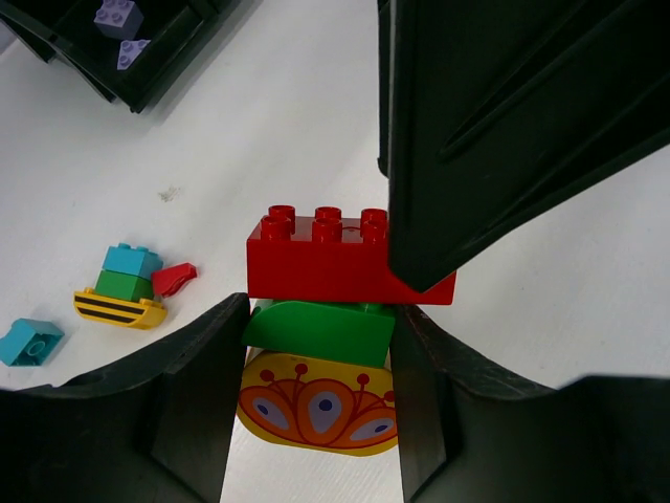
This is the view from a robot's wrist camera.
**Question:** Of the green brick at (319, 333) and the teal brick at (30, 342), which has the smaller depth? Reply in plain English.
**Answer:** When the green brick at (319, 333) and the teal brick at (30, 342) are compared by distance to the camera, the closer is the green brick.

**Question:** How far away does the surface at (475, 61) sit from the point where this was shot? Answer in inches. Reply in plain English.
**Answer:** The depth at the surface at (475, 61) is 2.8 inches.

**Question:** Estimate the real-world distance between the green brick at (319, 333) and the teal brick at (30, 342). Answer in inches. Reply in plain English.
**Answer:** The vector from the green brick at (319, 333) to the teal brick at (30, 342) has a length of 11.6 inches.

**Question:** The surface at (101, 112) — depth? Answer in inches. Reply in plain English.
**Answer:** The camera is separated from the surface at (101, 112) by 15.4 inches.

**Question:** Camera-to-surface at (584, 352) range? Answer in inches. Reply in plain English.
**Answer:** The depth of the surface at (584, 352) is 11.7 inches.

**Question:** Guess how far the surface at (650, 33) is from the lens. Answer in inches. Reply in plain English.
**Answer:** The depth of the surface at (650, 33) is 2.6 inches.

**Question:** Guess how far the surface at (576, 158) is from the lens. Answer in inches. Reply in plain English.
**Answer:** The surface at (576, 158) has a depth from the camera of 3.1 inches.

